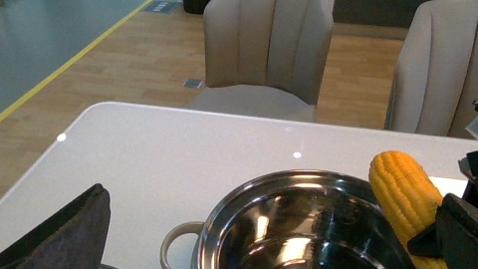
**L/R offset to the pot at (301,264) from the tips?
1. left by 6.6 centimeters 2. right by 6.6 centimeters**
2. right by 6.6 centimeters

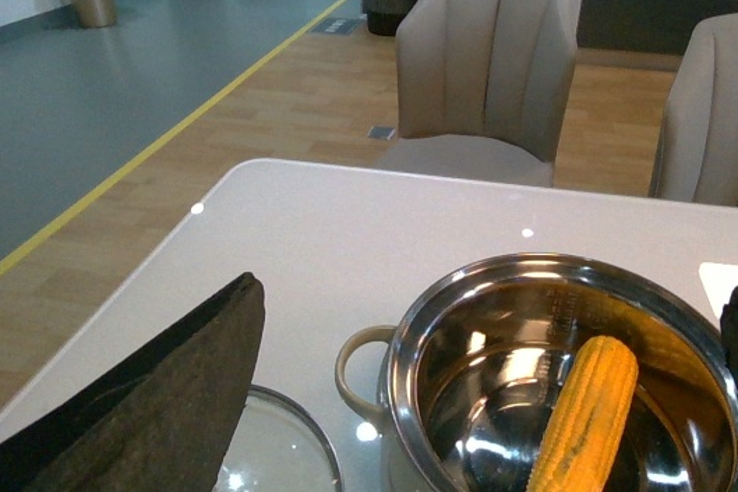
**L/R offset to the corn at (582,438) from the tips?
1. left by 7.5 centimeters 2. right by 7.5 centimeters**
2. right by 7.5 centimeters

